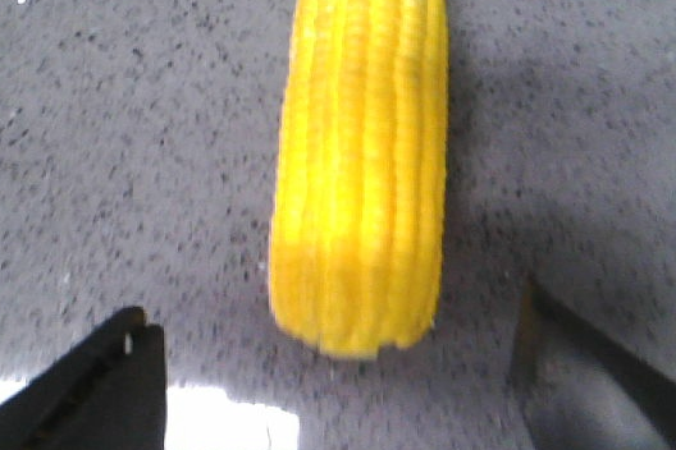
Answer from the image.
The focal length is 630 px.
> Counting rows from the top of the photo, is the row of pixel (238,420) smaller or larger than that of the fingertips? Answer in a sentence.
The row number is larger for pixel (238,420).
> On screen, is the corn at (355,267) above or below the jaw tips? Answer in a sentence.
In the photo, the corn at (355,267) is above the jaw tips.
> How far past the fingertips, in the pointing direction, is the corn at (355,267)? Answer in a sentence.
Along where the gripper points, the separation between its tips and the corn at (355,267) is 5.3cm.
